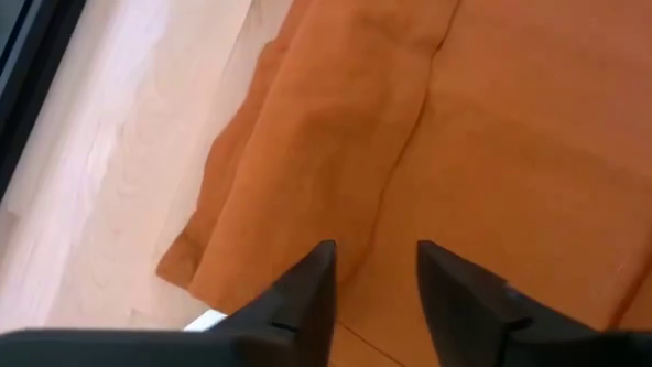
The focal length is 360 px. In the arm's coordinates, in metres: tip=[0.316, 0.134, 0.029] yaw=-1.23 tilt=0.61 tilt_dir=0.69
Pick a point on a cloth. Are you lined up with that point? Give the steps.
Cloth: at (473, 123)
Where the gripper would land if lowered straight down: (391, 266)
Gap right in the picture ≈ 0.035 m
Gap up in the picture ≈ 0.056 m
Picture right, in the arm's axes = (cos(yaw), sin(yaw)) = (cos(-1.23), sin(-1.23)) = (0.334, -0.942)
Picture up, in the arm's axes = (-sin(yaw), cos(yaw)) = (0.942, 0.334)
Move = gap right × picture right + gap up × picture up = 0.035 × (0.334, -0.942) + 0.056 × (0.942, 0.334) = (0.064, -0.014) m
Target = tip + move = (0.316, 0.134) + (0.064, -0.014) = (0.380, 0.120) m
Distance to move = √(0.064² + (-0.014)²) = 0.066 m
Lined up (within 0.02 m)? 0.066 ≥ 0.02, so no
